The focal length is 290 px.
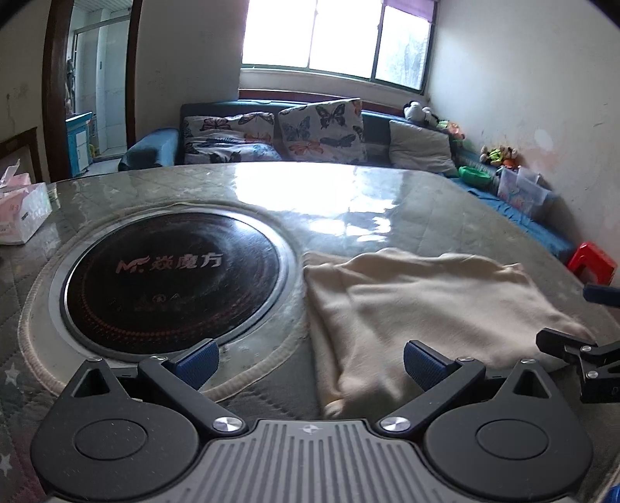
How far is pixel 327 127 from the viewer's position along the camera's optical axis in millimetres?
1790

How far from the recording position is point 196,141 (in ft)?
5.020

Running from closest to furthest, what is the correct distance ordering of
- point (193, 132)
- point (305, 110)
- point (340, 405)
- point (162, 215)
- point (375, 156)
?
point (340, 405)
point (162, 215)
point (193, 132)
point (305, 110)
point (375, 156)

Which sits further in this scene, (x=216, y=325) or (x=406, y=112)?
(x=406, y=112)

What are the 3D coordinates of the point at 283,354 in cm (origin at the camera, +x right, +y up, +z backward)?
(-2.0, -5.5, -19.2)

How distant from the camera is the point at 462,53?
1.924 m

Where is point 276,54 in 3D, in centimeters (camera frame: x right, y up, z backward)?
(-33.5, 207.6, -213.6)

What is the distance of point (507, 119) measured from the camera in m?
1.731

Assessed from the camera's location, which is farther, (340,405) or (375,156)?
(375,156)

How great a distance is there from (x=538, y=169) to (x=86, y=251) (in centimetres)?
249.1

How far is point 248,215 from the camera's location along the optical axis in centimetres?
35.5

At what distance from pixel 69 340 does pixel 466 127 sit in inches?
118.13

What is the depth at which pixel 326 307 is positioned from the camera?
200 millimetres

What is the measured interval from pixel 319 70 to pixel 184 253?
2.850 metres

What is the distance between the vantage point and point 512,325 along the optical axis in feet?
0.656

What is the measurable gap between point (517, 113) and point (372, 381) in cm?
258.0

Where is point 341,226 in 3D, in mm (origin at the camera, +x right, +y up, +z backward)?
(36, 59, -351)

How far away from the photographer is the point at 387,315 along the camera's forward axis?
0.642 feet

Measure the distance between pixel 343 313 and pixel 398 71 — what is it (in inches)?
129.92

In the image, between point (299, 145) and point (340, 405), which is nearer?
point (340, 405)

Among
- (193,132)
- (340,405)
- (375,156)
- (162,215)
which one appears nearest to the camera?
(340,405)

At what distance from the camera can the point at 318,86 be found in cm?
231.0

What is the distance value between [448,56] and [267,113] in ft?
6.959
